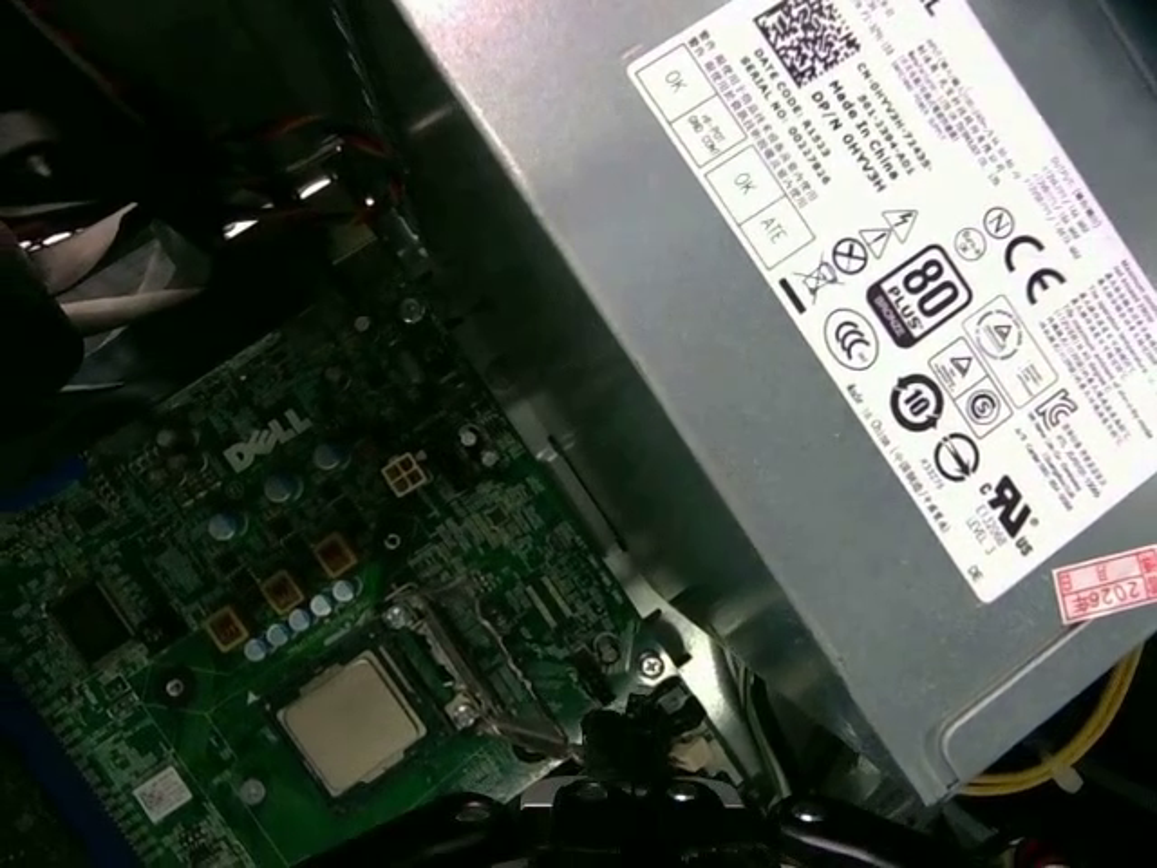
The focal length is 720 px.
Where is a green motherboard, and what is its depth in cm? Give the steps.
Location: (311, 606)
Opposite edges: (84, 771), (536, 462)
Apparent size = sqrt((536 - 84)^2 + (771 - 462)^2) = 548 px
True size: about 15.9 cm
Distance from the camera = focal length * true size / apparent size = 720 * 15.9 / 548 = 20.9 cm
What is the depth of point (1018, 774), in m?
0.17
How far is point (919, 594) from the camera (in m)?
0.09
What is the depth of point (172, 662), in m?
0.21
